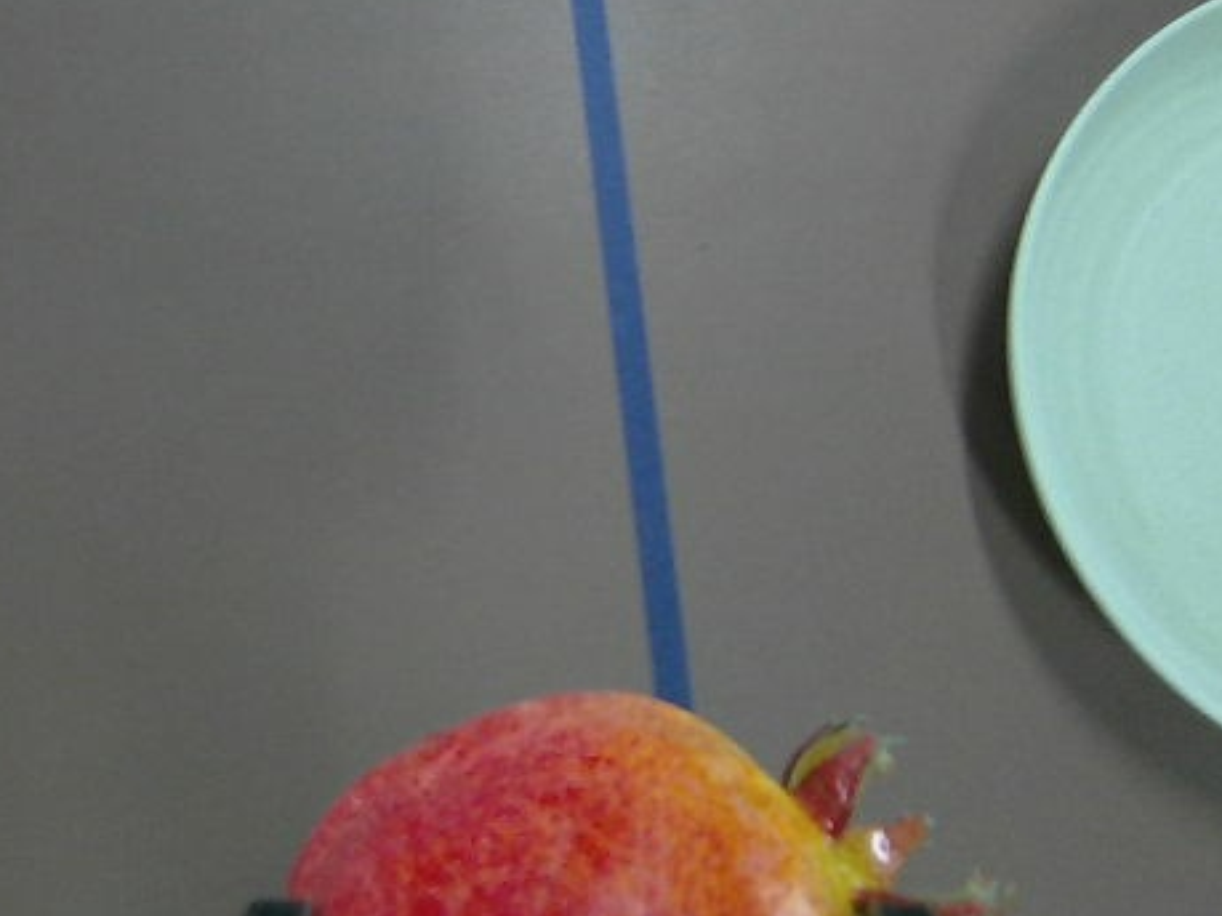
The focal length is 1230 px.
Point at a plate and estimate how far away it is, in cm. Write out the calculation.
Location: (1170, 291)
Edges: (1171, 27), (1171, 683)
Apparent size = 683 − 27 = 656 px
Real size ≈ 18.3 cm
Distance = focal length × real size ÷ apparent size = 1230 × 18.3 ÷ 656 = 34.3 cm
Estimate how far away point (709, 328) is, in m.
0.363
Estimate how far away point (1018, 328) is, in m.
0.338
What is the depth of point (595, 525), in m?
0.352
